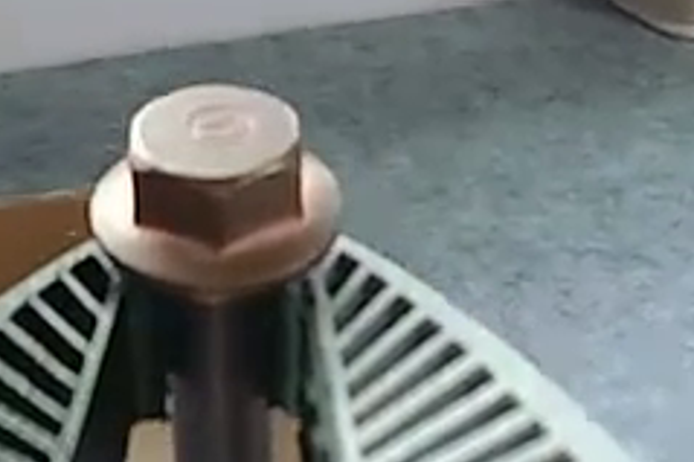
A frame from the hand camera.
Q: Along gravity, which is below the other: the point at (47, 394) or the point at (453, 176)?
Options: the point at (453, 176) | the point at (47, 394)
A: the point at (453, 176)
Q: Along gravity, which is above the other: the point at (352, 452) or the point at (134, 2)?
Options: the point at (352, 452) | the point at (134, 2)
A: the point at (352, 452)
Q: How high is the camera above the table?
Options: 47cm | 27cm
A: 27cm
